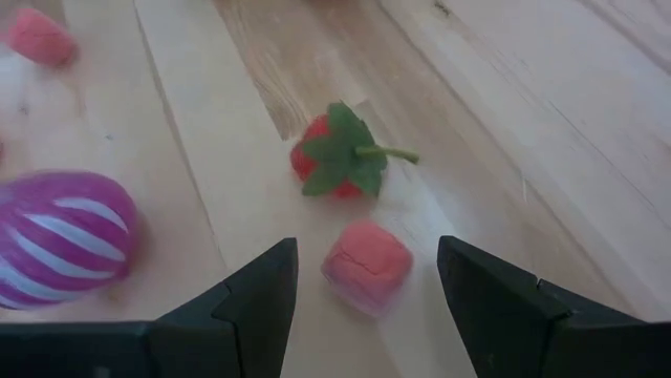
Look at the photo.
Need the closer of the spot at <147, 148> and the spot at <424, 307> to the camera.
The spot at <424, 307>
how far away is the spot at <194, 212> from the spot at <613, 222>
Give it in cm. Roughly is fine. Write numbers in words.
Seventeen centimetres
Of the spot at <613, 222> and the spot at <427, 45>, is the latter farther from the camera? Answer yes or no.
Yes
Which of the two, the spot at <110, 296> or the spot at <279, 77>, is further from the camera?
The spot at <279, 77>
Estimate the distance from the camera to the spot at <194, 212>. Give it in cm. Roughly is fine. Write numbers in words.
Fifteen centimetres
